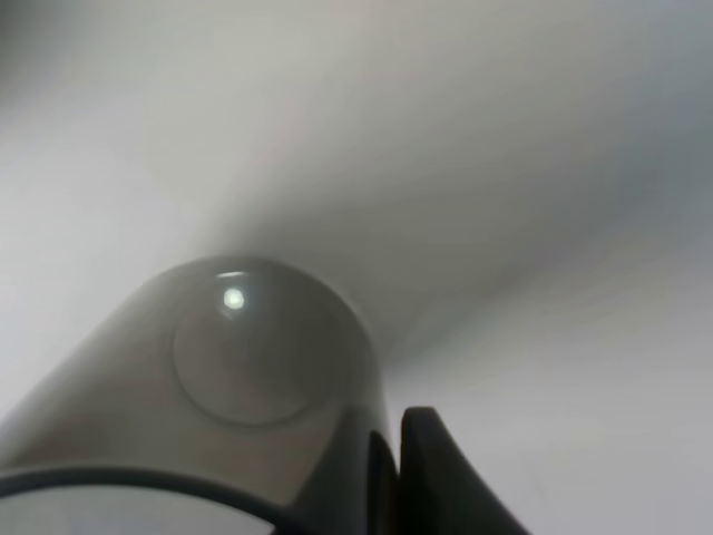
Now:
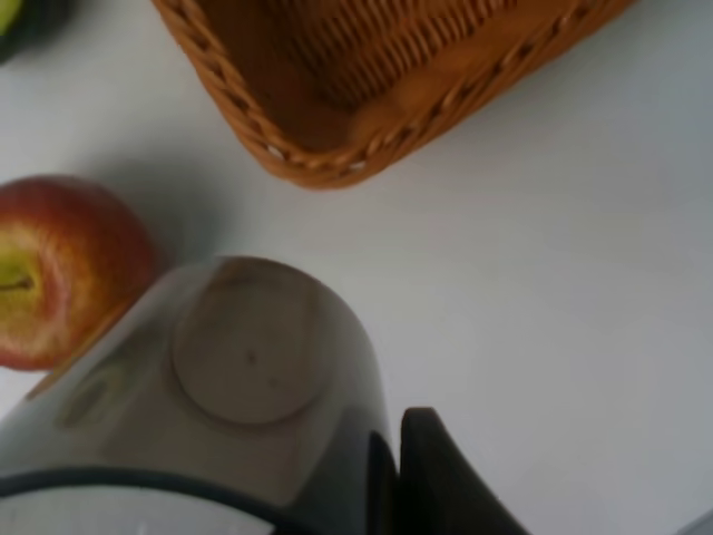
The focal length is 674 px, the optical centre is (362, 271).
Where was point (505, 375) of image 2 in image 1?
[643, 280]
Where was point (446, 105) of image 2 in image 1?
out of view
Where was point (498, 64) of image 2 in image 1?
out of view
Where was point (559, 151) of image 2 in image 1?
out of view
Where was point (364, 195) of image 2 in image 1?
out of view
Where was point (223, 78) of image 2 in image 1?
out of view
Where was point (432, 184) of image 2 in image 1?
out of view
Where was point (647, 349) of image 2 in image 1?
out of view
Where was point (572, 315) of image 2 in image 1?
out of view
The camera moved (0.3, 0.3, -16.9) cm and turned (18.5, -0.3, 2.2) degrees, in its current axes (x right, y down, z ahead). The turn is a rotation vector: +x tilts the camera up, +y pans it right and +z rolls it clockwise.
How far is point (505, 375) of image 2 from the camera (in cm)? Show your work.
Match in image 1: (643, 280)
Lens distortion: small
Without the rotation = (643, 280) rotated by (-18.5, 0.3, -2.2) degrees = (668, 495)
Shift in x = 668 - 505 = 163 px
Pixels from centre = 668 - 362 = 306 px
Depth = (focal length * move right - pixels from centre * move ahead) / shift = (674 * 0.3 - 306 * (-16.9)) / 163 = (202.2 - (-5171.4)) / 163 = 5373.6 / 163 = 33.0 cm
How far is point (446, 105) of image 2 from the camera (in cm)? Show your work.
Match in image 1: out of view, so can't triangulate
Estimated depth ~ 24.7 cm
